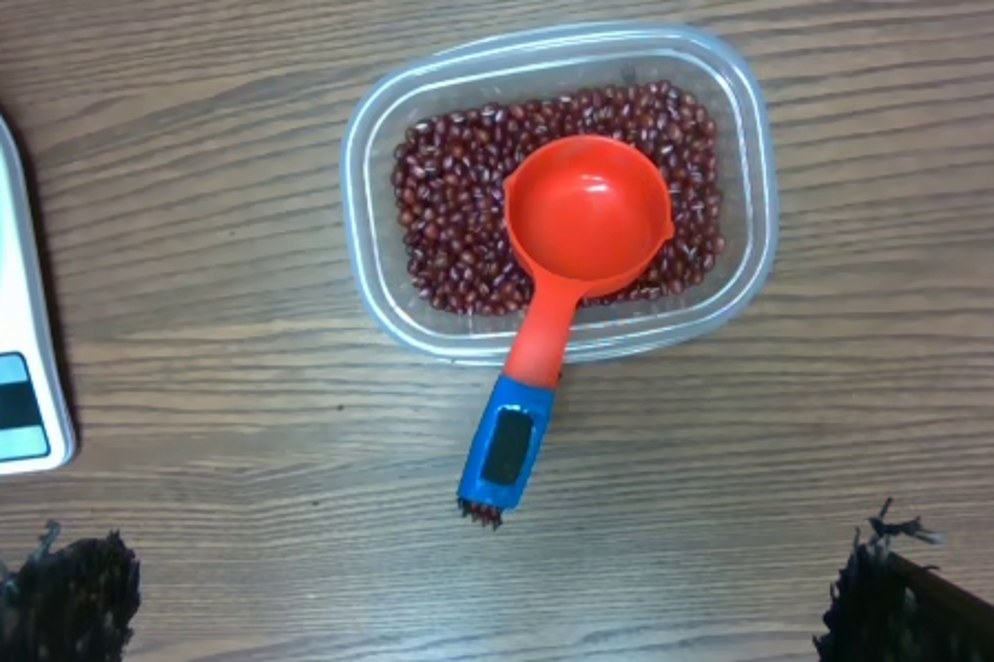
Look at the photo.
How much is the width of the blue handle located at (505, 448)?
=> Probably around 2.2 centimetres.
